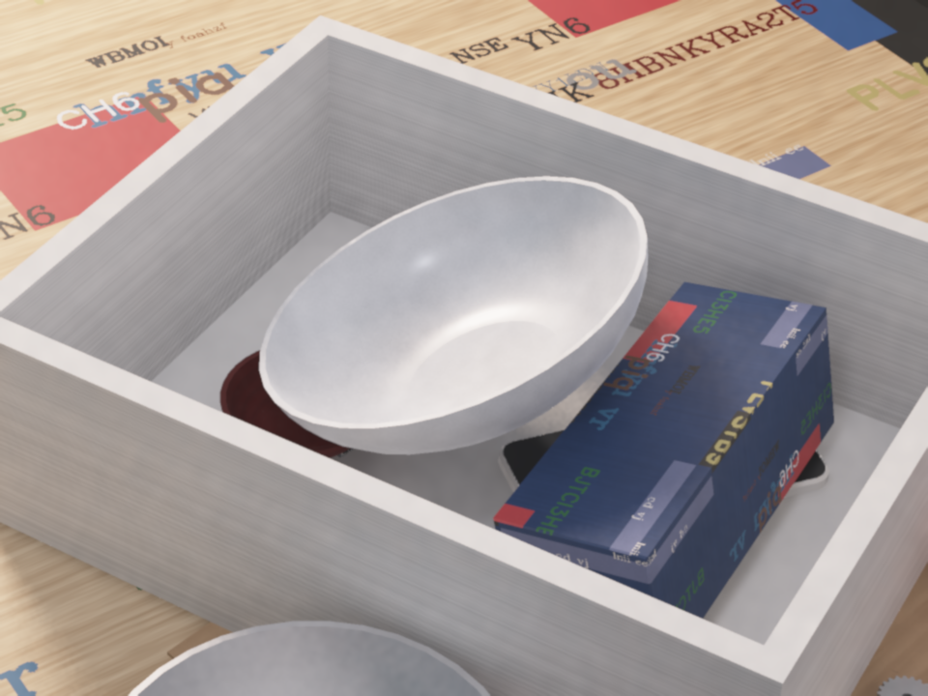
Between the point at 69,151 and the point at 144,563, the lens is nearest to the point at 144,563.
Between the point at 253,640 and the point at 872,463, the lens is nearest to the point at 253,640.
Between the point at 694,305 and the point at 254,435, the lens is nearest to the point at 254,435.
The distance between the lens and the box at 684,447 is 96.5cm.
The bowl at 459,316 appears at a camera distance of 109.0cm.
